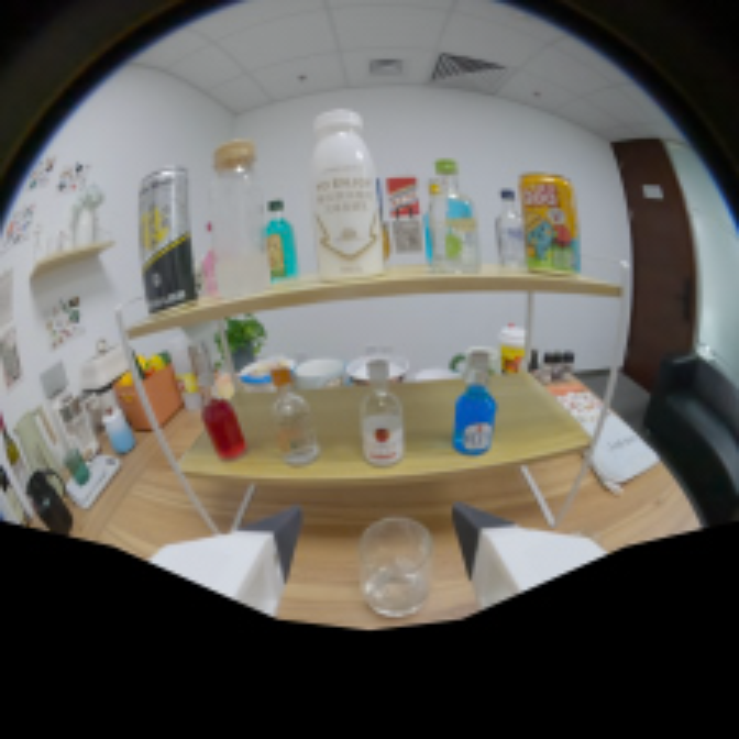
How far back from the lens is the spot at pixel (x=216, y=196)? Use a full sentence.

Measured from the camera, the spot at pixel (x=216, y=196) is 17.8 centimeters away.

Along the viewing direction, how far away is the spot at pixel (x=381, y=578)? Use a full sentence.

From the viewpoint of this photo, the spot at pixel (x=381, y=578) is 18.3 centimeters away.

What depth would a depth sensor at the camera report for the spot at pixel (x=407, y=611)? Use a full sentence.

Along the camera's viewing axis, the spot at pixel (x=407, y=611) is 21.5 centimeters out.

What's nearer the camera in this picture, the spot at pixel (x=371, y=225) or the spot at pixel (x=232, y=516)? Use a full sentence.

In this photo, of the spot at pixel (x=371, y=225) and the spot at pixel (x=232, y=516), the one closer to the camera is the spot at pixel (x=371, y=225).

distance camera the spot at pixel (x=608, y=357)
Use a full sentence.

The depth at the spot at pixel (x=608, y=357) is 211.7 centimeters.

